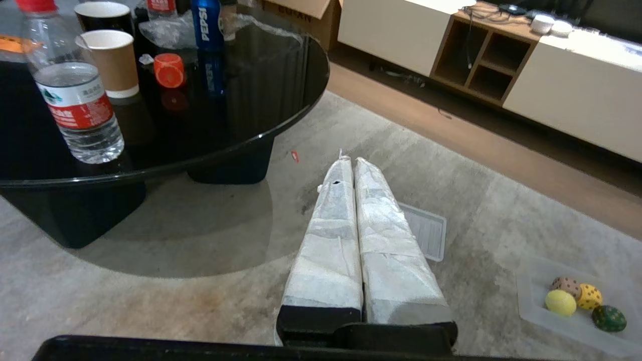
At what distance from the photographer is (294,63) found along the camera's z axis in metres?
0.776

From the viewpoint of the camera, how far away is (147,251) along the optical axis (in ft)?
2.770

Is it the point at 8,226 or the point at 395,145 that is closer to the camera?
the point at 8,226

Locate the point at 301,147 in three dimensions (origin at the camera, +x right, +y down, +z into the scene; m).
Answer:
(-0.077, -0.148, 1.253)

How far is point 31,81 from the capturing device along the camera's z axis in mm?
584

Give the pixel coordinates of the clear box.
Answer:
(528, 293)

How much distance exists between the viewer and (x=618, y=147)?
131.7cm

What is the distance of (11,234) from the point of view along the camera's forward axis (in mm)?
828

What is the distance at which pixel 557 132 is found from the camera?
5.186 ft

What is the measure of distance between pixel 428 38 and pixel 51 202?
160.6 cm

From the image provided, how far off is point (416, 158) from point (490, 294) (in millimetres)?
591

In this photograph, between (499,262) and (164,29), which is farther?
(499,262)

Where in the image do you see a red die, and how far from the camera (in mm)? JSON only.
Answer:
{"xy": [169, 70], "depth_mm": 597}

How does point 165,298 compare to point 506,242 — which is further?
point 506,242

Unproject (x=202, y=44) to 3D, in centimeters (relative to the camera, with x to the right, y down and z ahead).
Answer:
(-27.8, -33.1, 75.4)

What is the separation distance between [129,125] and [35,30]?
203 millimetres

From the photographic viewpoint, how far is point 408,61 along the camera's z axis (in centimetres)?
170.3

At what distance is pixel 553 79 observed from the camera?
132.5 centimetres

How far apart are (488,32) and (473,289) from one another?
1.118 metres
